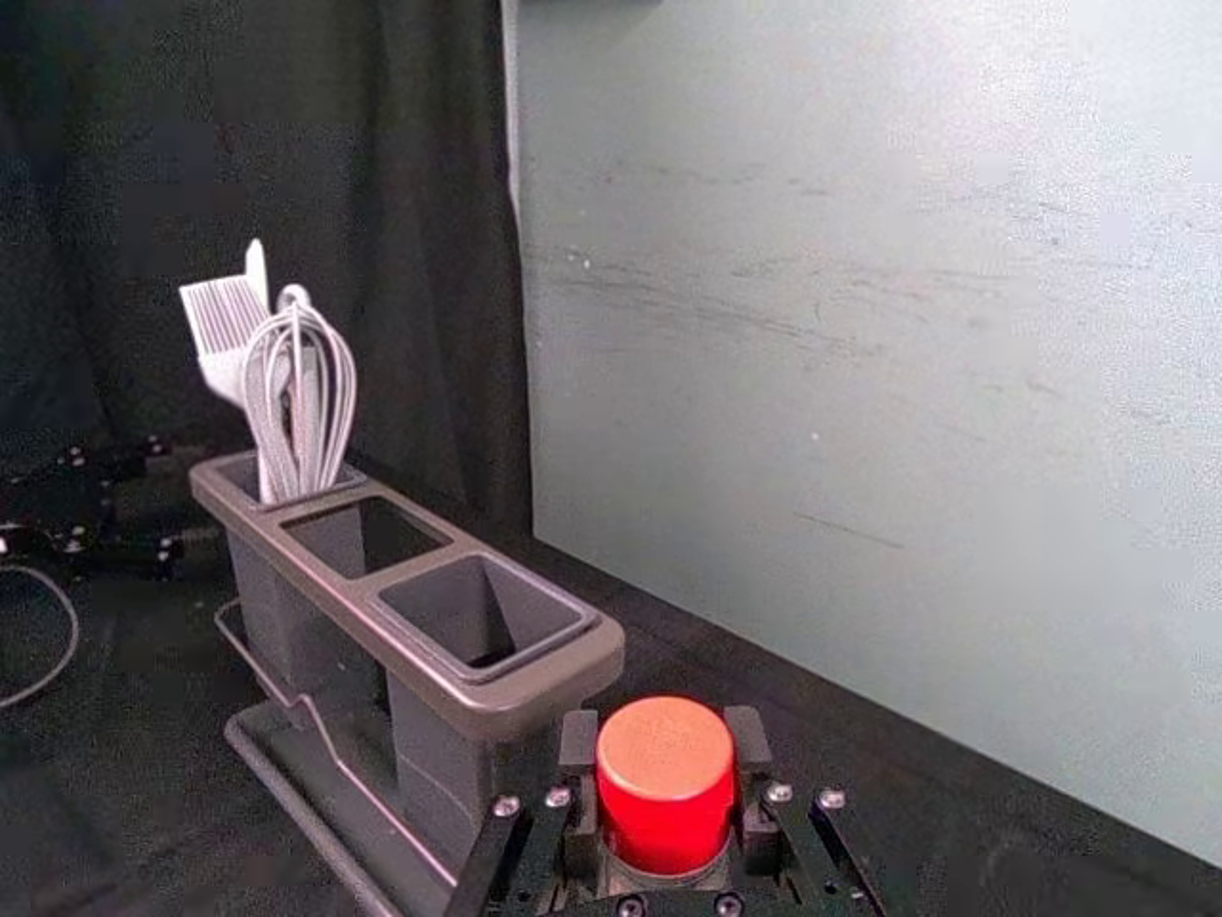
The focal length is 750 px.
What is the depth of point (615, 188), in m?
0.851
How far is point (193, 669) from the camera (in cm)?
46.2
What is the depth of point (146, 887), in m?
0.326
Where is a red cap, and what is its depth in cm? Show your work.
Location: (663, 772)
Endpoints: (667, 696), (667, 875)
Apparent size = 875 - 696 = 179 px
Real size ≈ 2.9 cm
Distance = focal length × real size / apparent size = 750 × 2.9 / 179 = 12.2 cm
